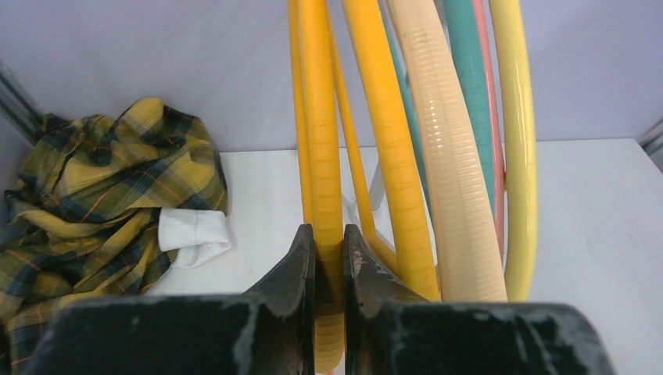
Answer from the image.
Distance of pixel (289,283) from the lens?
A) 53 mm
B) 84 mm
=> B) 84 mm
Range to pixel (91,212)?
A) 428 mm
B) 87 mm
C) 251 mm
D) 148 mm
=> A) 428 mm
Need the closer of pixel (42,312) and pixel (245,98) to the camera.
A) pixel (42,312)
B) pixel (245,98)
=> A) pixel (42,312)
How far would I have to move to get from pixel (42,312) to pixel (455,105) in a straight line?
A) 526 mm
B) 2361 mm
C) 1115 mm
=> A) 526 mm
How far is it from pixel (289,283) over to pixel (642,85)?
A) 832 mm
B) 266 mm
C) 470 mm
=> A) 832 mm
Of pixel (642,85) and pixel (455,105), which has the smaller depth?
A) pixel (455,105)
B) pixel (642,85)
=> A) pixel (455,105)
